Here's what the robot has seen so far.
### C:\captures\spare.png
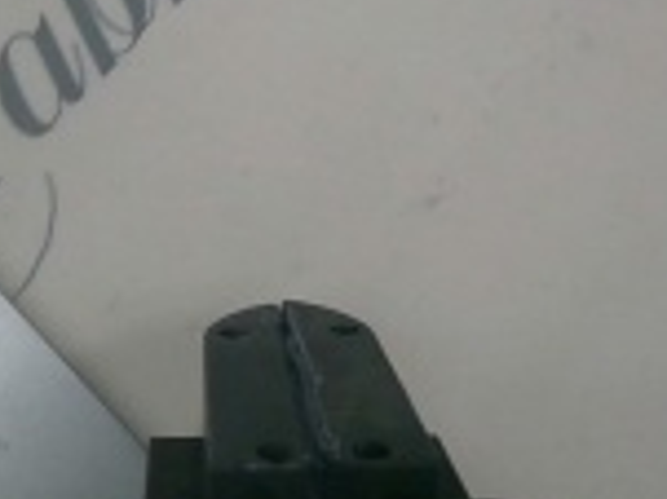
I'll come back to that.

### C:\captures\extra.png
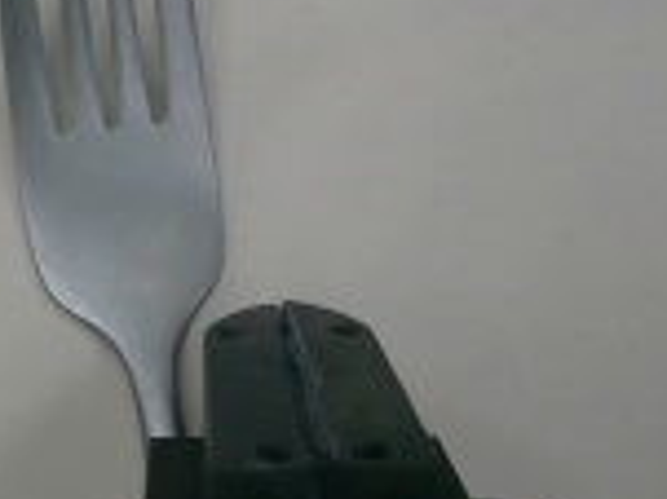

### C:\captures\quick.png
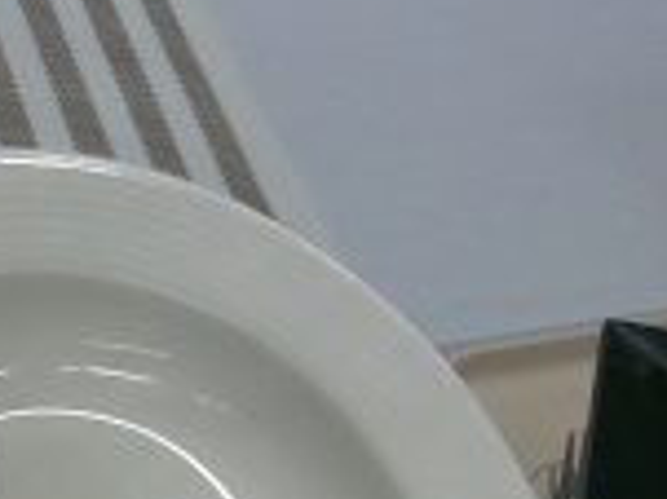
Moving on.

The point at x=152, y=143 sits 293 millimetres from the camera.
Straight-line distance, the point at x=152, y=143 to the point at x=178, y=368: 92 millimetres.
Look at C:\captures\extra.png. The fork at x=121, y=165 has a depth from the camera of 118 millimetres.
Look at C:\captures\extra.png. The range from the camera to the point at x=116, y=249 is 115 millimetres.
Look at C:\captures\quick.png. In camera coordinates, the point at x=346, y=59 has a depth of 370 millimetres.
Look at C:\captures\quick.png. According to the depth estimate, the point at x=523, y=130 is 401 millimetres from the camera.
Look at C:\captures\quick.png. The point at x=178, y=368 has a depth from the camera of 226 millimetres.
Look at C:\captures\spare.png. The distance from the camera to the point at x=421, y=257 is 121 millimetres.
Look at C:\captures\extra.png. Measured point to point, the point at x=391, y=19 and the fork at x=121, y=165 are 43 millimetres apart.
